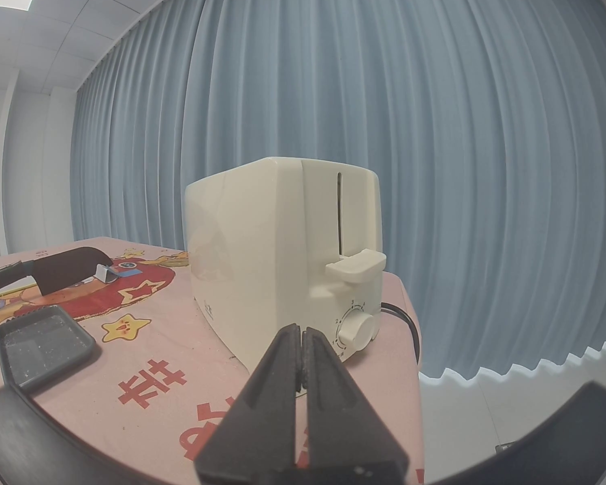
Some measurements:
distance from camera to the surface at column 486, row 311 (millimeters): 752
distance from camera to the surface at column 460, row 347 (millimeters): 835
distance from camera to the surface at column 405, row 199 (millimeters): 776
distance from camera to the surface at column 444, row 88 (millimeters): 618
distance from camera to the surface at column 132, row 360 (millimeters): 147
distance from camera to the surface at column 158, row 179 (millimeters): 1170
